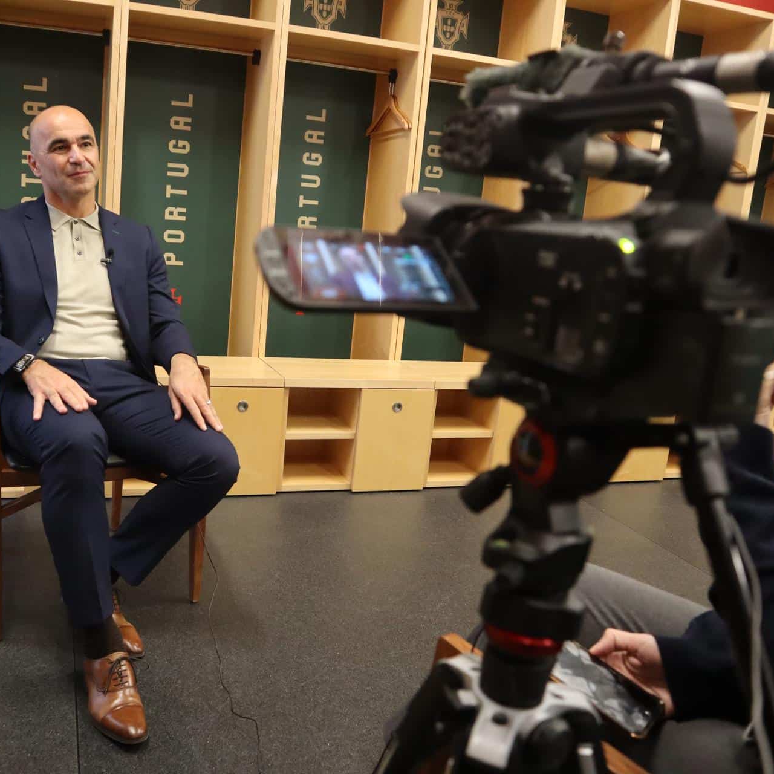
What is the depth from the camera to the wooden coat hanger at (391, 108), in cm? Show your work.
Edge pixels: (390, 69), (390, 137)
Actual size across the view ≈ 29.7 cm
Size in the image = 137 - 69 = 68 px
Focal length ≈ 790 px
Depth = focal length · actual size / size in the image = 790 · 29.7 / 68 = 345.0 cm
